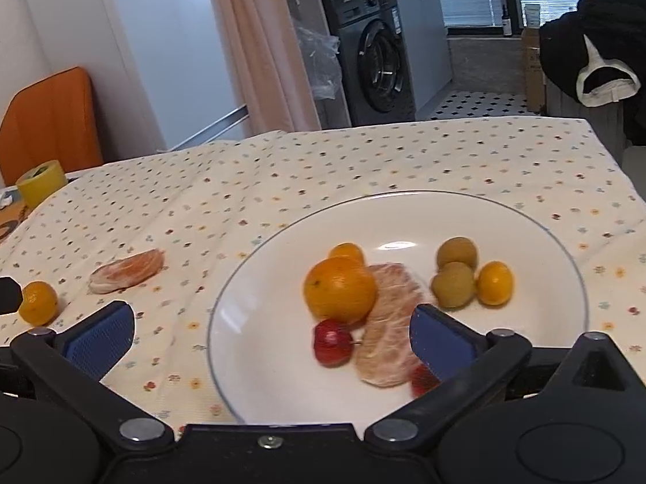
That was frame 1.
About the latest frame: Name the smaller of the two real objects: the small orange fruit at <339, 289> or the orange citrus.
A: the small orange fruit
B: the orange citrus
B
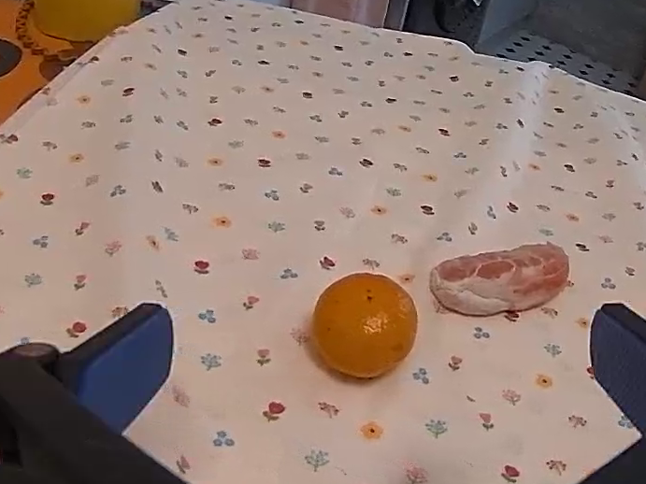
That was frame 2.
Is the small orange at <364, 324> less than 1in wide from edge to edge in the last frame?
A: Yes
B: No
B
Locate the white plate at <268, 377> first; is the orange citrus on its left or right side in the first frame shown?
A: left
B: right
B
